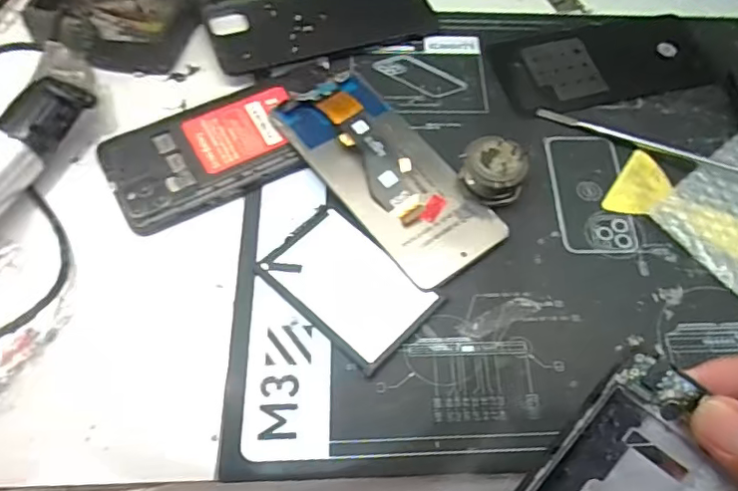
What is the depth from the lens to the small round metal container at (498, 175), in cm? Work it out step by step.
Opposite edges: (493, 135), (493, 206)
Real size across the view ~ 4.4 cm
Apparent size = 206 - 135 = 71 px
Focal length ~ 560 px
Distance from the camera = focal length * real size / apparent size = 560 * 4.4 / 71 = 34.7 cm
